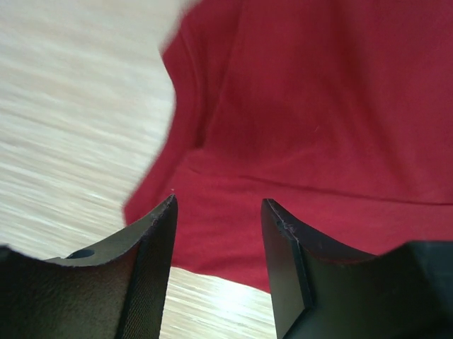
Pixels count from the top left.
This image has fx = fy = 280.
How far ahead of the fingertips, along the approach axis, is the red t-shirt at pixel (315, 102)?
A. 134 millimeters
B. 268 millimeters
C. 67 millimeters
C

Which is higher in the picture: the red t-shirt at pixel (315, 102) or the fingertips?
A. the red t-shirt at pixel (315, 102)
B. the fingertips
A

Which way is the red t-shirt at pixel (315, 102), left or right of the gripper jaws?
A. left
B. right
B

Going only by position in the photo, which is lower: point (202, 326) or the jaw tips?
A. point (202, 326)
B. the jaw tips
A

